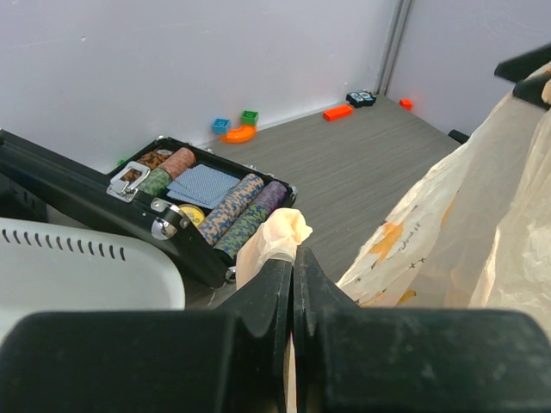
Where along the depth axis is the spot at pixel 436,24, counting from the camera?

Roughly 83.4 centimetres from the viewpoint.

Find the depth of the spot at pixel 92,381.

Estimated at 3.1 centimetres.

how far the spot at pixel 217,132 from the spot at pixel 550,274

The distance is about 65.4 centimetres.

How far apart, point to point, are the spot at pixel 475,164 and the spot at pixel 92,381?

~31.8 centimetres

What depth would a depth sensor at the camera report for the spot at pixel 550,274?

Its depth is about 26.8 centimetres.

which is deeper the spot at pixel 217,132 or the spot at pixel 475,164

The spot at pixel 217,132, it's more distant.

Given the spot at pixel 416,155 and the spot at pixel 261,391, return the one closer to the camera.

The spot at pixel 261,391 is closest.

